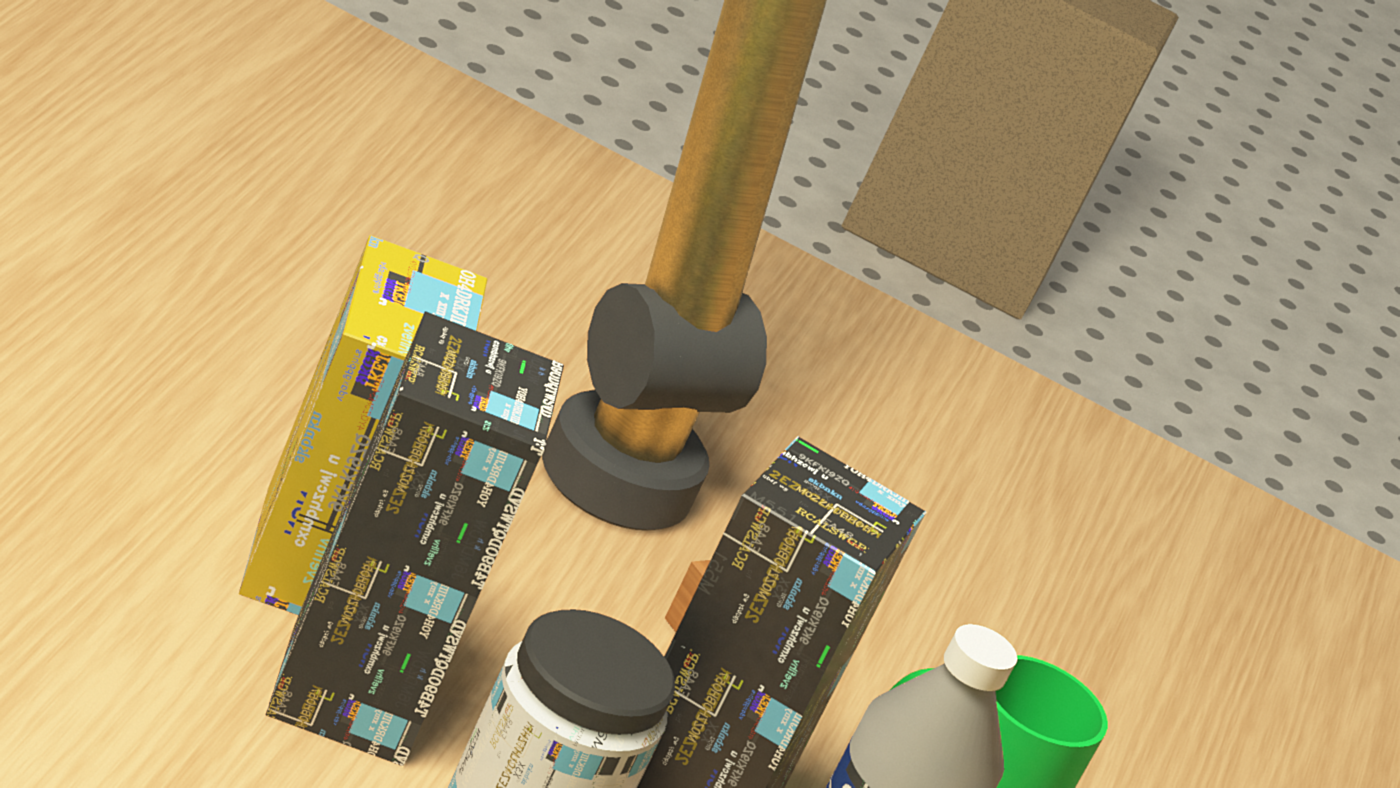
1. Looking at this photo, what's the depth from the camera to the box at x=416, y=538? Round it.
approximately 170 centimetres
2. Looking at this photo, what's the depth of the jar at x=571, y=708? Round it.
approximately 168 centimetres
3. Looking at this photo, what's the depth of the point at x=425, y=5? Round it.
approximately 382 centimetres
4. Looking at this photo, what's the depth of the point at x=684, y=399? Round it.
approximately 197 centimetres
